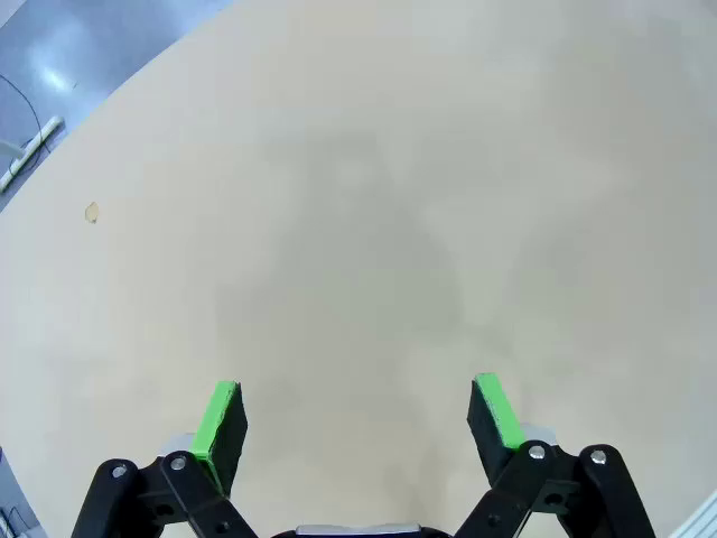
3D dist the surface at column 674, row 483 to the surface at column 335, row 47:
440 mm
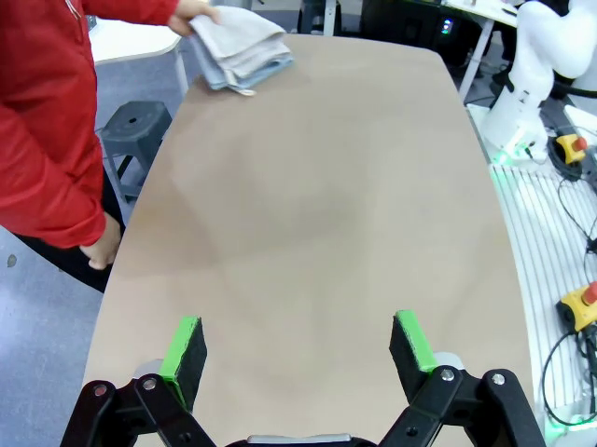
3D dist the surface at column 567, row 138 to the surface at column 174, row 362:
1099 mm
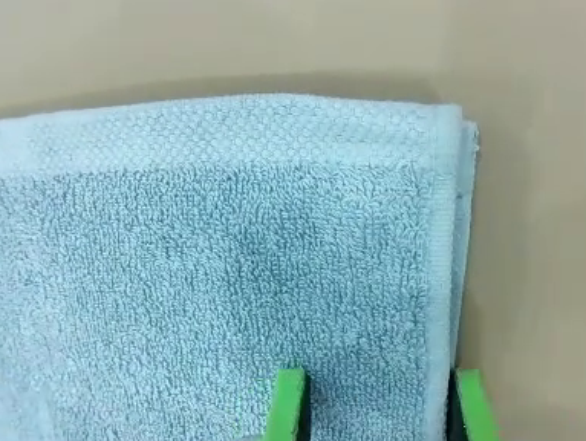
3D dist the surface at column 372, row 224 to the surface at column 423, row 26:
51 mm
